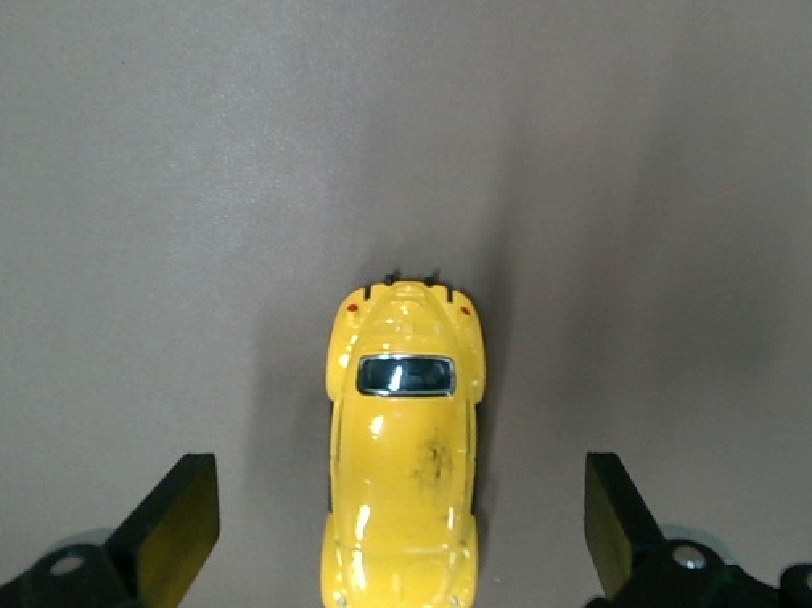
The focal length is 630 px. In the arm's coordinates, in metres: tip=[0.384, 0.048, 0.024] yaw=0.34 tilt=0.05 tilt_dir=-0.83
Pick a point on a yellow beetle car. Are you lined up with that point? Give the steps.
Yellow beetle car: pixel (401, 472)
Spot straight below the gripper: (403, 464)
Offset right in the image: about 0.000 m
Offset up in the image: about 0.002 m
Image right, in the arm's axes = (cos(yaw), sin(yaw)) = (cos(0.34), sin(0.34)) = (0.943, 0.333)
Image up, in the arm's axes = (-sin(yaw), cos(yaw)) = (-0.333, 0.943)
Move = offset right * image right + offset up * image up = 0.000 * (0.943, 0.333) + 0.002 * (-0.333, 0.943) = (-0.001, 0.002) m
New position = tip + move = (0.384, 0.048) + (-0.001, 0.002) = (0.383, 0.050) m
Length of the move = sqrt((-0.001)^2 + 0.002^2) = 0.002 m
Lined up (within 0.02 m)? 0.002 < 0.02, so yes
